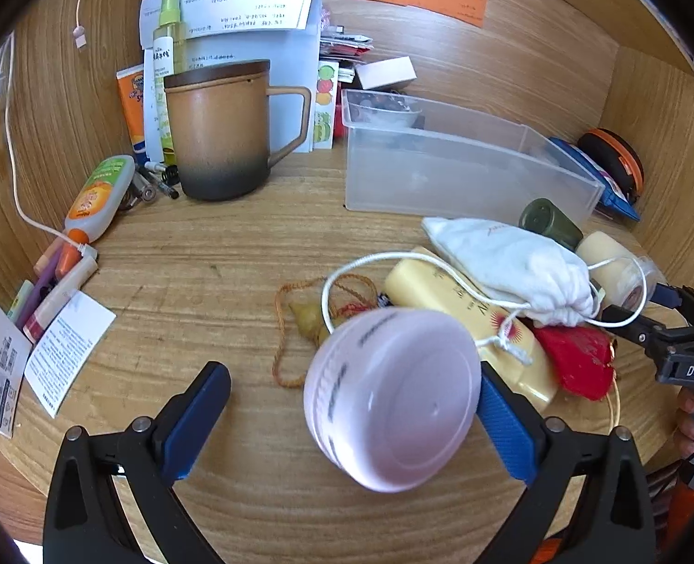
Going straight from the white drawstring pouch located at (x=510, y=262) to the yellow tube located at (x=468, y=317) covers 38 mm.
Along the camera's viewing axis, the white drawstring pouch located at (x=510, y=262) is 125 mm out.
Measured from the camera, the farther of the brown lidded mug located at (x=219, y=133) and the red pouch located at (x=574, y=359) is the brown lidded mug.
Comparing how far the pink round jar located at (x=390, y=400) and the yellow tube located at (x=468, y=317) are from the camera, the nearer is the pink round jar.
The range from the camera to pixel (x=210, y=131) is 168 mm.
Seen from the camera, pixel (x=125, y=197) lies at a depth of 200 mm.
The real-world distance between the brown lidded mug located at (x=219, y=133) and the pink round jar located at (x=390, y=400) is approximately 202 mm.
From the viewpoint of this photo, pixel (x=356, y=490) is 90 mm away.
